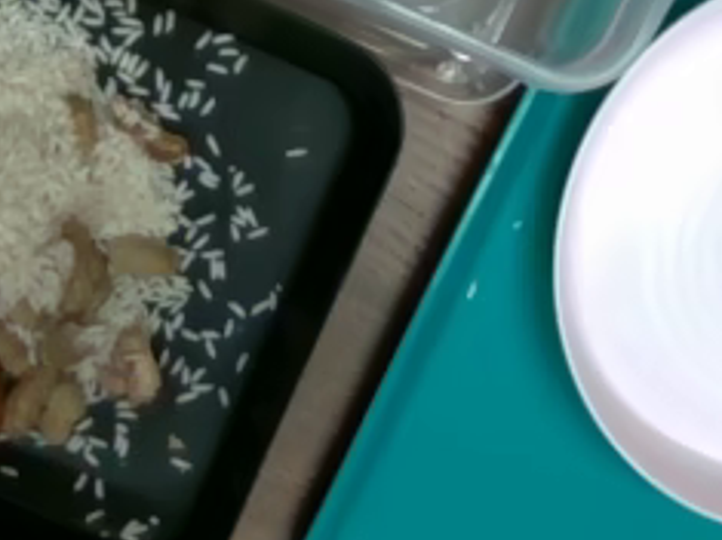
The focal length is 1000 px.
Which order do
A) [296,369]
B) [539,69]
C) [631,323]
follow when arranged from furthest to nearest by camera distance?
1. [631,323]
2. [296,369]
3. [539,69]

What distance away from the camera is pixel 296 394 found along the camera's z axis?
0.331 metres

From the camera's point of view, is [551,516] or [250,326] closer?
[250,326]

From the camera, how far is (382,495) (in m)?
0.339

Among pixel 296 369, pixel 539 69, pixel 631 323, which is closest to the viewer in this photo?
pixel 539 69

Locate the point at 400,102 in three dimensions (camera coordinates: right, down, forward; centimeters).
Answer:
(1.2, -5.0, 29.6)

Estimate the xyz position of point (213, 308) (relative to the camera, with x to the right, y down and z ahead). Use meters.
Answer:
(-0.047, 0.012, 0.321)

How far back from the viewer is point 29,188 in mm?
288

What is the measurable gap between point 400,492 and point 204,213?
115mm

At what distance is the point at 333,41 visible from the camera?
0.303 m

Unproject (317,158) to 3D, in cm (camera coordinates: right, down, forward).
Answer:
(-1.4, -3.6, 31.8)

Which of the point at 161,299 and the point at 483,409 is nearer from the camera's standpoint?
the point at 161,299

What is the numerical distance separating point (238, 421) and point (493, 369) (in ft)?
0.283

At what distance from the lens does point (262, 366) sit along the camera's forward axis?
0.324 metres

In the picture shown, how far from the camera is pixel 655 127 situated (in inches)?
12.75

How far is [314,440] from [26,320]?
0.102m

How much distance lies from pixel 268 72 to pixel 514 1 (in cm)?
8.0

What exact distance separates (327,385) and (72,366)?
8.2 cm

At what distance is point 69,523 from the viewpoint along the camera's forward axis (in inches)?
12.86

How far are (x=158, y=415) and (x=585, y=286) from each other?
0.477ft

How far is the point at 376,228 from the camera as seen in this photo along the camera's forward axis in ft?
1.070

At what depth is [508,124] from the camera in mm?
326
